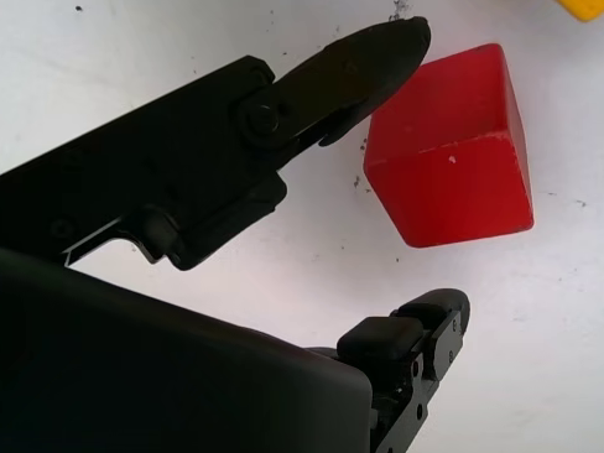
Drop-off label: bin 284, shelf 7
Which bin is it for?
Bin 284

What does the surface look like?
It is a white surface with small dark specks and marks on it.

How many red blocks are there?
Just one

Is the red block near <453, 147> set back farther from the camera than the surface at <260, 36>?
no

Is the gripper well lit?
No, the gripper looks very dark against the bright surface.

